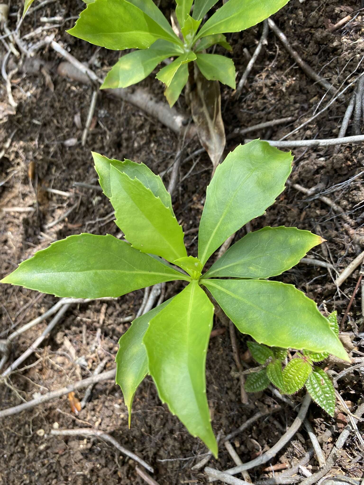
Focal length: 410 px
I need the width of the small hairy seedling located at [293, 371].
(A) 0.03 metres
(B) 0.06 metres
Answer: (B) 0.06 metres
Quick one: depth of the thin bare stick located at [279, 442]?
(A) 2.42 metres
(B) 0.56 metres
(C) 1.16 metres
(D) 0.27 metres
Answer: (D) 0.27 metres
